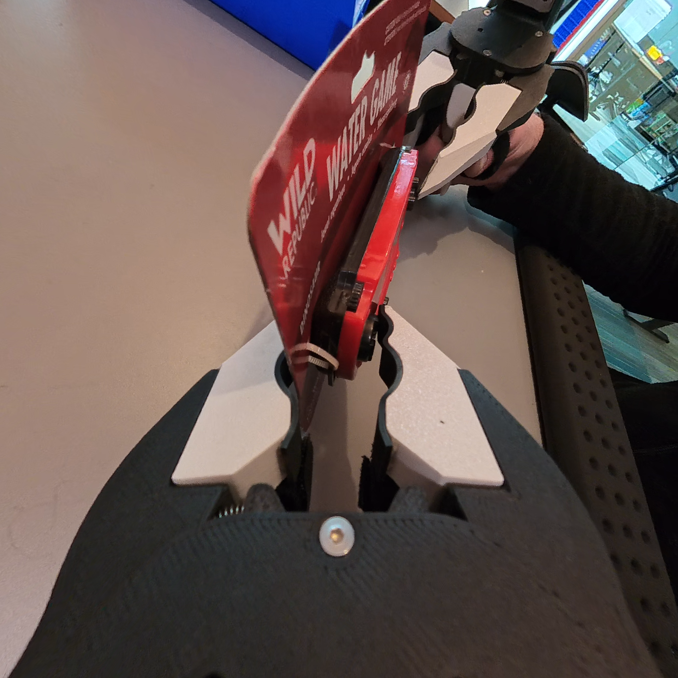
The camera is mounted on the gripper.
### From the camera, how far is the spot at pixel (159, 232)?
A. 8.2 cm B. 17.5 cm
B. 17.5 cm

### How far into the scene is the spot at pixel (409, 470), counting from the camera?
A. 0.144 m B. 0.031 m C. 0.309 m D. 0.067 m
D. 0.067 m

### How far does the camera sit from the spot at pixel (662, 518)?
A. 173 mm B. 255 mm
B. 255 mm

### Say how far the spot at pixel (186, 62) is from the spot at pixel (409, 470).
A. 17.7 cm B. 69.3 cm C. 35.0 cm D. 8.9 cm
C. 35.0 cm

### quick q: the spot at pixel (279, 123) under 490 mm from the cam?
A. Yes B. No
A. Yes

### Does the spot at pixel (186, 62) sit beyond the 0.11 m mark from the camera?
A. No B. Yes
B. Yes

